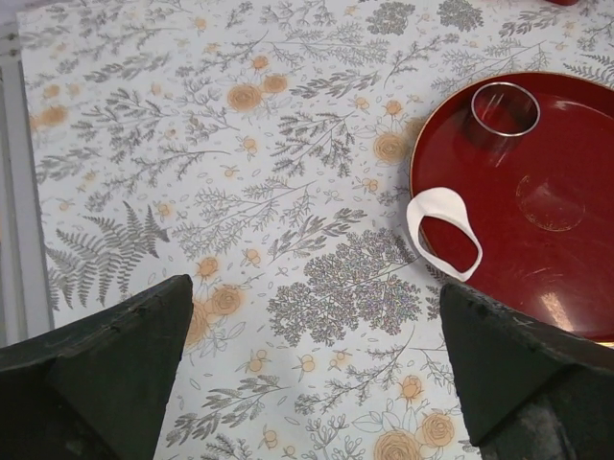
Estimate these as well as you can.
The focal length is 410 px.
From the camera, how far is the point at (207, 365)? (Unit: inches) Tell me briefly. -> Around 14.7 in.
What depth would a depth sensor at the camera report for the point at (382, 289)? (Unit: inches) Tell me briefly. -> Around 15.5 in.
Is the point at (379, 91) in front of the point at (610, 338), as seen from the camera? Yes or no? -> no
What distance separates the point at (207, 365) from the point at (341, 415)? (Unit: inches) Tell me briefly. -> Looks like 5.0 in.
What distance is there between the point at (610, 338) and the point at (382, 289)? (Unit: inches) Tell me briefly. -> roughly 8.2 in
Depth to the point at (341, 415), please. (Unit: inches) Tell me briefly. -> Around 13.9 in.
